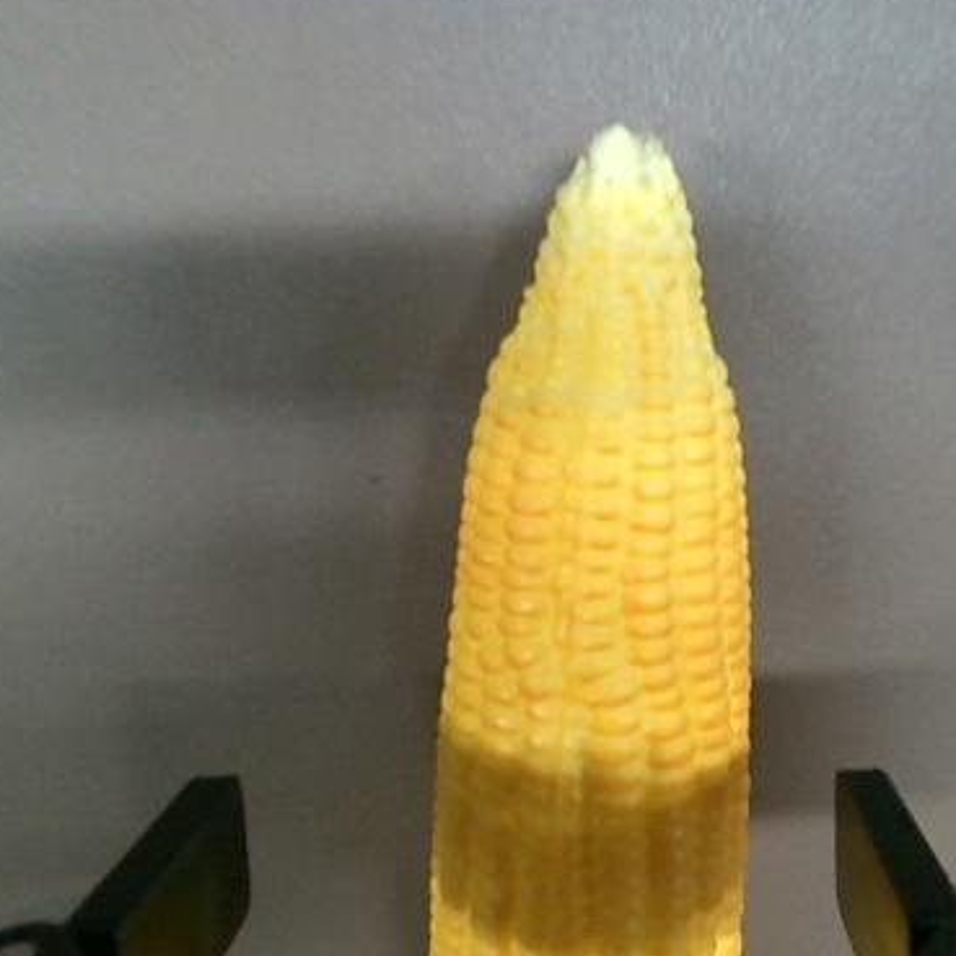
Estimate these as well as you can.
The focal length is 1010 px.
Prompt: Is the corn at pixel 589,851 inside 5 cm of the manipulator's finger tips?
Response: yes

